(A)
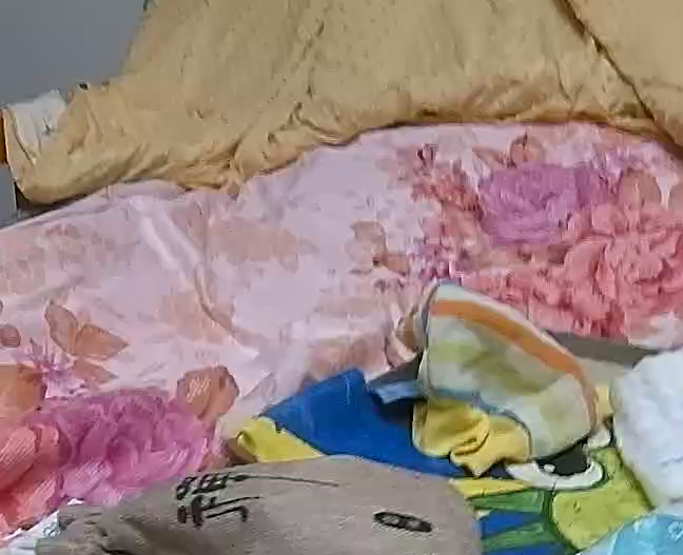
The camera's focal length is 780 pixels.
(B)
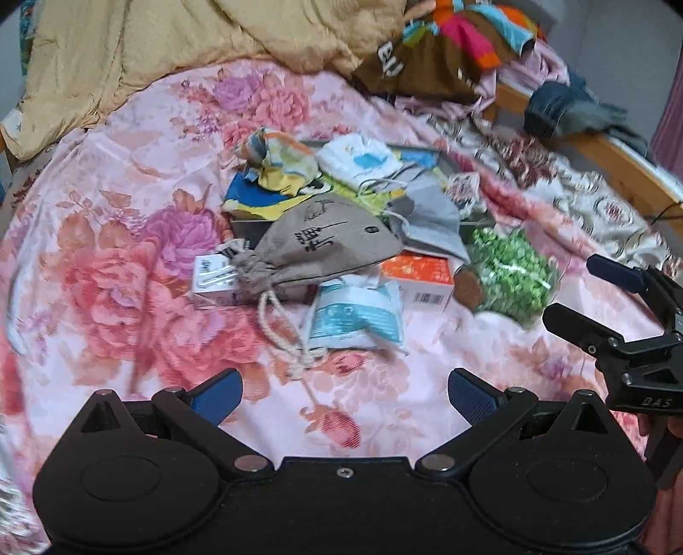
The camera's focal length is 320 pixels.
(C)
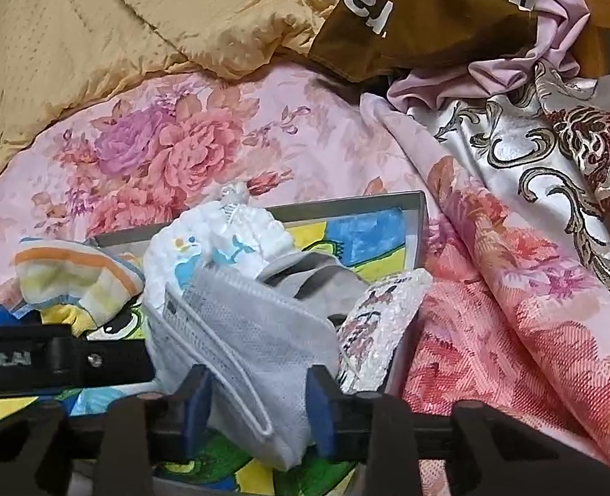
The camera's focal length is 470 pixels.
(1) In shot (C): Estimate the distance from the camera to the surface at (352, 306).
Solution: 0.277 m
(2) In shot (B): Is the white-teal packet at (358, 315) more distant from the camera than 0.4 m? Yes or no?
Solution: no
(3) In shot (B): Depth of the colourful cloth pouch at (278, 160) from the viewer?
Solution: 0.430 m
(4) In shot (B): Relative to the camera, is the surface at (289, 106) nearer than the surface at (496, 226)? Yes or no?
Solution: no
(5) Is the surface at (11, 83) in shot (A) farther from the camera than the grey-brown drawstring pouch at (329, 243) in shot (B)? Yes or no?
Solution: yes
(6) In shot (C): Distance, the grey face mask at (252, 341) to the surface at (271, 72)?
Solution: 0.578 m
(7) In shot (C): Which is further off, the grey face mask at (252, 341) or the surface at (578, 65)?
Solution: the surface at (578, 65)
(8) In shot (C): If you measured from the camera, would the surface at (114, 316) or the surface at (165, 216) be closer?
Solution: the surface at (114, 316)
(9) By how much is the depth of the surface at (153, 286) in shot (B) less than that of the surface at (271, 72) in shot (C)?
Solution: 0.357 m
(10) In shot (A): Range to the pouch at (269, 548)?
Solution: 0.190 m
